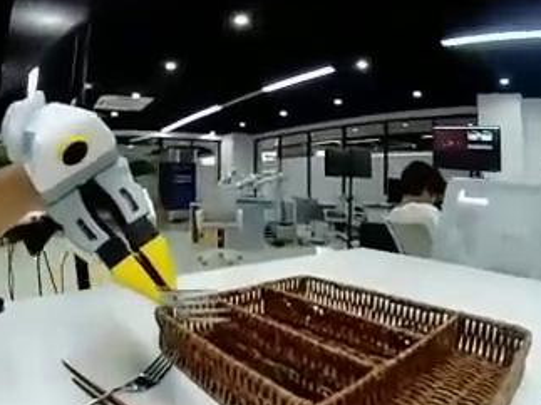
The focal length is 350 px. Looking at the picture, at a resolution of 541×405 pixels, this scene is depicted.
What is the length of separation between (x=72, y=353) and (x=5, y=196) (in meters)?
0.20

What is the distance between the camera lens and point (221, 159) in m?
5.89

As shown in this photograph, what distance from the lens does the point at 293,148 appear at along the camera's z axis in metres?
6.06

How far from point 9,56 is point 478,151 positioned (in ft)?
9.82

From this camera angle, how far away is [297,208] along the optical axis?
5632 mm

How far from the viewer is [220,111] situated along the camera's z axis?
5730mm

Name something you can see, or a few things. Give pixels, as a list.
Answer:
- wicker tray (367, 362)

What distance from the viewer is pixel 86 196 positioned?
0.27m

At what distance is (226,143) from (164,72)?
5.628 feet

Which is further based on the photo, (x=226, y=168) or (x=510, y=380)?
(x=226, y=168)

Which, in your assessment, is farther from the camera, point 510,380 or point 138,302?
point 138,302

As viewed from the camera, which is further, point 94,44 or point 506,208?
point 94,44

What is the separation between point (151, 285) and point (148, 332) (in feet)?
0.75

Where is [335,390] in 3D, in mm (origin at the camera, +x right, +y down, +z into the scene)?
(59, 160, 271)

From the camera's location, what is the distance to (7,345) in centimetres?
34.1

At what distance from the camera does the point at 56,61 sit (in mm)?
3579

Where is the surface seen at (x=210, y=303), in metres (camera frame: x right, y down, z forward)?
(-0.075, 0.126, 0.426)

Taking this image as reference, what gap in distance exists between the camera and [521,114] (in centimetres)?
398.5
